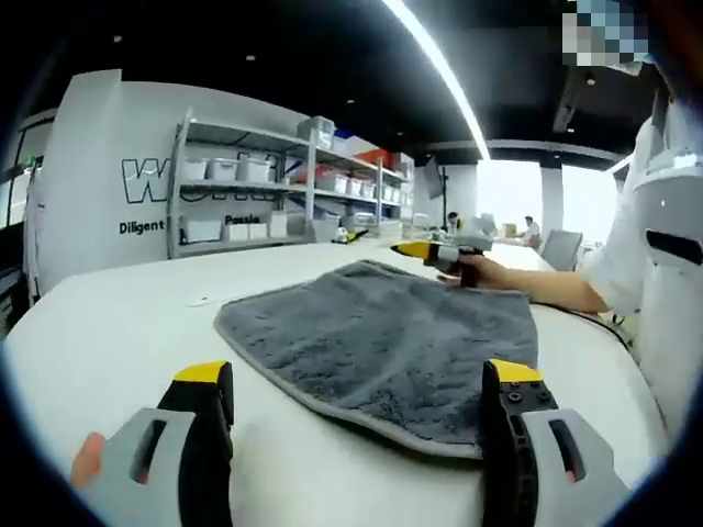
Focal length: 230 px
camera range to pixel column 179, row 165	131.9 centimetres
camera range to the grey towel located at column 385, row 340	19.9 centimetres
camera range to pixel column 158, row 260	170.6 centimetres
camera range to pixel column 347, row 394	13.1 centimetres
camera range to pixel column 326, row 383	14.2 centimetres
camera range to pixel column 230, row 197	232.0 centimetres
